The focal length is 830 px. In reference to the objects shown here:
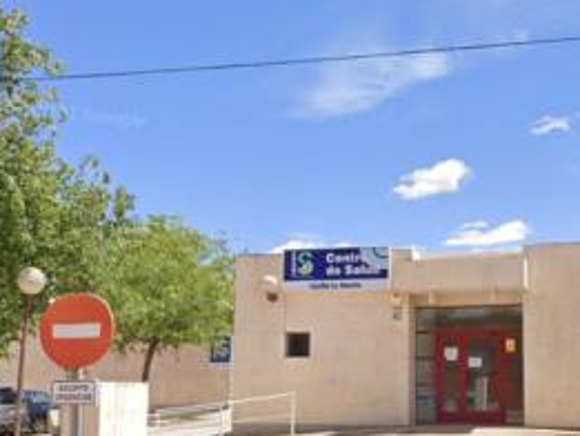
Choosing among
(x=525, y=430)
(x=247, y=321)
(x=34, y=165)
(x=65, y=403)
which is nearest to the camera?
(x=65, y=403)

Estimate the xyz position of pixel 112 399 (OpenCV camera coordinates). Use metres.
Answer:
(-1.31, 1.38, 6.52)

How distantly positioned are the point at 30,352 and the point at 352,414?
65.1ft

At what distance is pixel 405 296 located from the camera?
1882cm

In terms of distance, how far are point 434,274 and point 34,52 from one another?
31.1 feet

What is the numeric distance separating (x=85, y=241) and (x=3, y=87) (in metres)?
2.36

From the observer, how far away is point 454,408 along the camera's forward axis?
1871 centimetres

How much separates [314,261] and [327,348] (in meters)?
2.04

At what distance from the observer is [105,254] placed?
13014 mm

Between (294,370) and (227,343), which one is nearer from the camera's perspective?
(294,370)

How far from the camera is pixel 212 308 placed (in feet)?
97.6

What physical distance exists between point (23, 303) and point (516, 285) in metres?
9.87

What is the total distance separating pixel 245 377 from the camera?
19.9 metres

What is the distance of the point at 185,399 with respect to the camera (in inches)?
1293

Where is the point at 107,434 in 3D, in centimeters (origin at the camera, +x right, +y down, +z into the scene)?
(-133, 163, 646)

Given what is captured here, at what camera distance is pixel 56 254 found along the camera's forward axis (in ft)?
41.4

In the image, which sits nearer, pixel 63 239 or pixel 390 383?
pixel 63 239

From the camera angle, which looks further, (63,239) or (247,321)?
(247,321)

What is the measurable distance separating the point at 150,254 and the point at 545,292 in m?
15.1

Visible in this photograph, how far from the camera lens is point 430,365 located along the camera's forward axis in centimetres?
1904

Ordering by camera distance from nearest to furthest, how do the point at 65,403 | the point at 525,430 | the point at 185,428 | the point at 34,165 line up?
the point at 65,403 < the point at 34,165 < the point at 525,430 < the point at 185,428

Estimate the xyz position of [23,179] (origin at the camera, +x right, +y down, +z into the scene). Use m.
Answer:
(-3.55, -0.50, 12.24)

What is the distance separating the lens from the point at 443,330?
19034mm
